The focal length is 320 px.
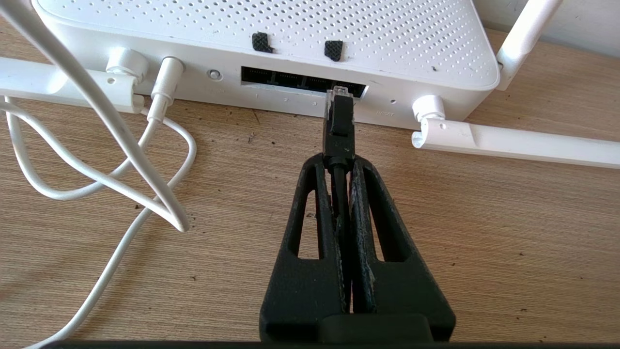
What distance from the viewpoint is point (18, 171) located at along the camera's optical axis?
0.384 ft

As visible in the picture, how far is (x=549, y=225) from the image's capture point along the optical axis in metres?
0.153

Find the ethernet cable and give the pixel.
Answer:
(337,124)

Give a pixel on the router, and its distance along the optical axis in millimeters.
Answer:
(271,29), 131 millimeters

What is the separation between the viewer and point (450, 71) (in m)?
0.138

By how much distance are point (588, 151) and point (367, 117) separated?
10.9 centimetres

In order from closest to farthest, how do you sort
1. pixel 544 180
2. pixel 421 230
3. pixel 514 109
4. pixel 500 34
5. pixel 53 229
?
1. pixel 53 229
2. pixel 421 230
3. pixel 544 180
4. pixel 514 109
5. pixel 500 34

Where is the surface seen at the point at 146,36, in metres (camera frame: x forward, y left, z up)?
(0.118, 0.062, 0.054)

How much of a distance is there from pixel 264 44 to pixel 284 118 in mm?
37

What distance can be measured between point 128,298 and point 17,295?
0.107ft

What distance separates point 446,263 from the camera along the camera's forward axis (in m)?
0.133

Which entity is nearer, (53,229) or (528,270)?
(53,229)

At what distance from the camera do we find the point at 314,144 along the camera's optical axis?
0.487 feet

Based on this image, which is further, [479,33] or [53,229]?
[479,33]

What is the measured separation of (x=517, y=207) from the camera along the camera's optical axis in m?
0.154

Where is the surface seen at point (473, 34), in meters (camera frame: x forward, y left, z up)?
(0.153, -0.080, 0.071)

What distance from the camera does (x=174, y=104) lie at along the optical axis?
0.144 metres

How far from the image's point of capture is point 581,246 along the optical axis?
0.151 m

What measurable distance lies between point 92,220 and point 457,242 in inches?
5.77
